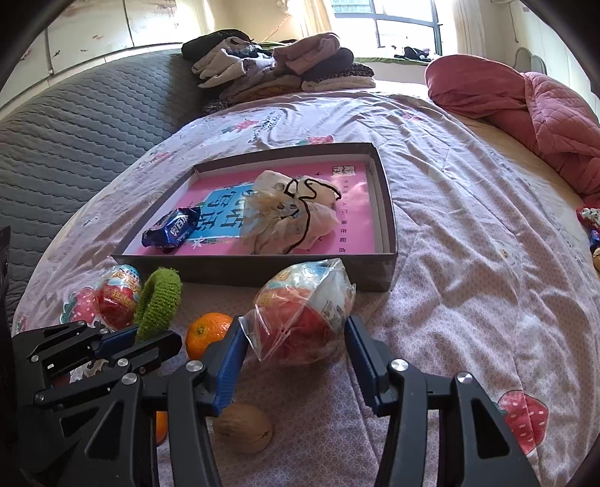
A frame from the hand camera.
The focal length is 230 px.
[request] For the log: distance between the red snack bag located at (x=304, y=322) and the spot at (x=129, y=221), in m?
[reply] 0.380
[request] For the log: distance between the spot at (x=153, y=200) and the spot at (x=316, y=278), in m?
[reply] 0.388
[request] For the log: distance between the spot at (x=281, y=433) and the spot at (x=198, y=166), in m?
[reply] 0.409
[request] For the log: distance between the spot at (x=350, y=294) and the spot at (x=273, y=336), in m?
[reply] 0.048
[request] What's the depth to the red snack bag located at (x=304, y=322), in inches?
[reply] 4.0
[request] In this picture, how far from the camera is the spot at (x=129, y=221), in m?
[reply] 0.318
